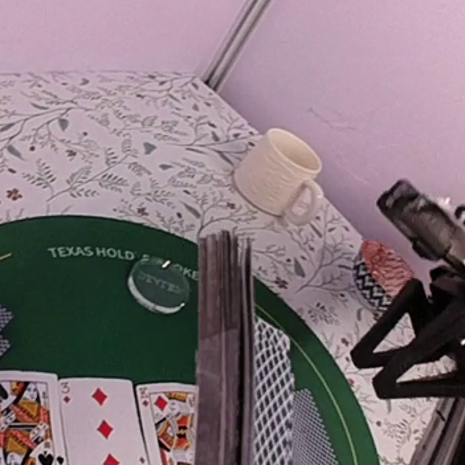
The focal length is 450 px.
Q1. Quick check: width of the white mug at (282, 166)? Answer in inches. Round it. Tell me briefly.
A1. The real-world width of the white mug at (282, 166) is close to 4 in.

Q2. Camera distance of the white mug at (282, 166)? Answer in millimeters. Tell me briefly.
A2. The white mug at (282, 166) has a depth from the camera of 560 mm.

